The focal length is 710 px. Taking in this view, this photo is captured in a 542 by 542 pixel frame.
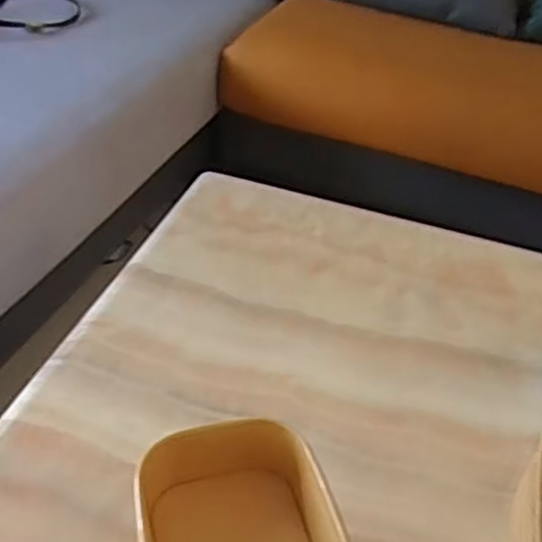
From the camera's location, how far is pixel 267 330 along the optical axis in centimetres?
72.6

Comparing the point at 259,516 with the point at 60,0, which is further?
the point at 60,0

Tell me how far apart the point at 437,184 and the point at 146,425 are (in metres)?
1.098

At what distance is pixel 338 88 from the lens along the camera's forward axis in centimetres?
145.9

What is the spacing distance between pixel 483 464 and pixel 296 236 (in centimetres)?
35.7

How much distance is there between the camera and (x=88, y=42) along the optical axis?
1316mm

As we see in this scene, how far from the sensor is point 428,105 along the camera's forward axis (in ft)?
4.854

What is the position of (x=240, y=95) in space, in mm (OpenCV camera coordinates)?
(-60, -348, 1412)

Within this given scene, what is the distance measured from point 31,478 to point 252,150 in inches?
41.59

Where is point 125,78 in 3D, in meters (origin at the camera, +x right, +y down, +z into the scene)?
(-0.256, -0.340, 1.273)

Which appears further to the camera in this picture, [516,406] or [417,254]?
[417,254]

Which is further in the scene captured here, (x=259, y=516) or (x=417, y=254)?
(x=417, y=254)

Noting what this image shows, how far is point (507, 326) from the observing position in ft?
2.418

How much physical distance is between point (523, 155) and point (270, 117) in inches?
20.92

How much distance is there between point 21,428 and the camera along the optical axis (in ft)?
1.991

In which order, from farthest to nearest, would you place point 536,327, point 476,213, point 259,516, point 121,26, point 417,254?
point 476,213, point 121,26, point 417,254, point 536,327, point 259,516

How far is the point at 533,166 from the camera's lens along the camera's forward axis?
1.440 meters

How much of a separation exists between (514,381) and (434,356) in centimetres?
8.1

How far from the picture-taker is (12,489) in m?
0.568

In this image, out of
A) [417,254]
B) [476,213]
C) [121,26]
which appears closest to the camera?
[417,254]

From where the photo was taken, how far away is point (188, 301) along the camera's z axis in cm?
75.1

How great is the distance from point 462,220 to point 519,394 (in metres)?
0.959

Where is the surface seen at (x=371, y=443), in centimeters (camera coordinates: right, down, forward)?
(8.9, 15.3, 61.9)
